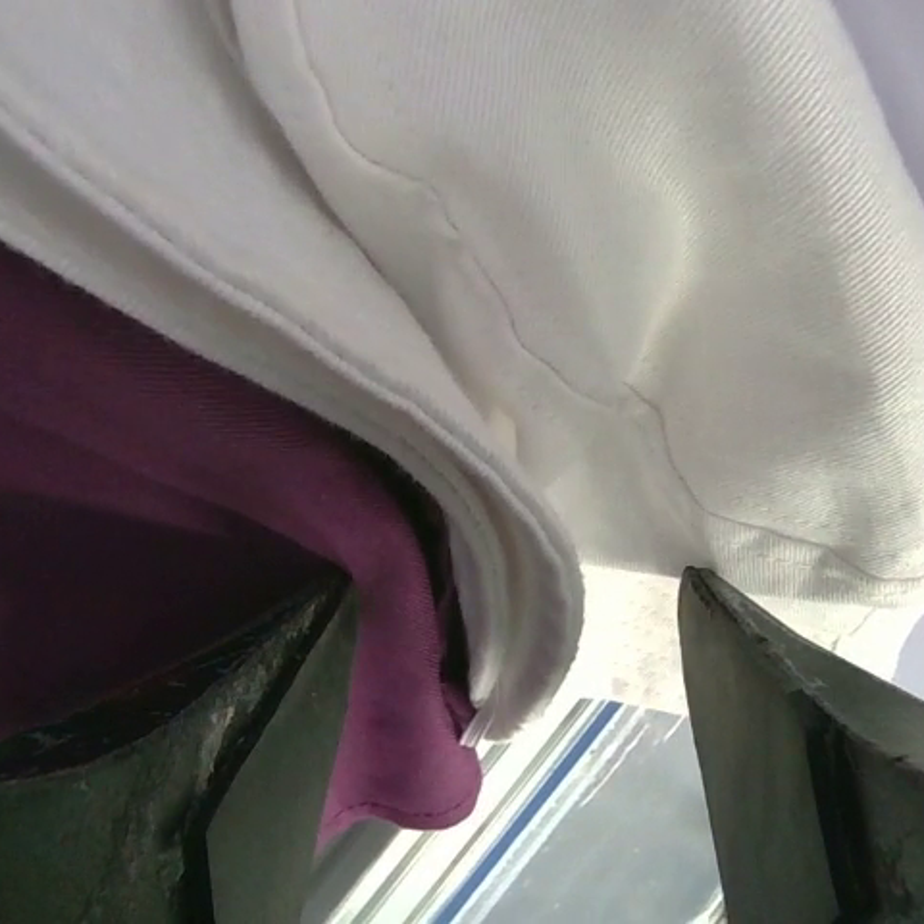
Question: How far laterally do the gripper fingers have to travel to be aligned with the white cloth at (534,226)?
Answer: Right by 0.4 centimetres

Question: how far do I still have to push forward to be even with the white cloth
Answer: 1.3 centimetres

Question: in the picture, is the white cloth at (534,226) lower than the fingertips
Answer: No

